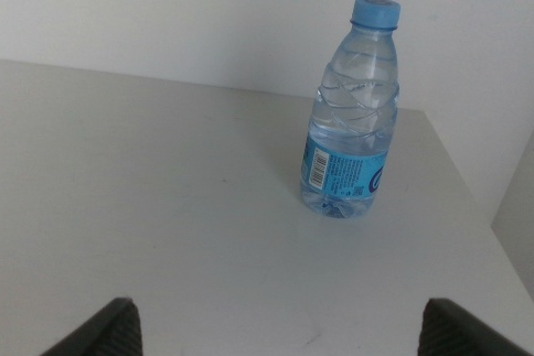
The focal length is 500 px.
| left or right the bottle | right |
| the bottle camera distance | 36.5 cm |
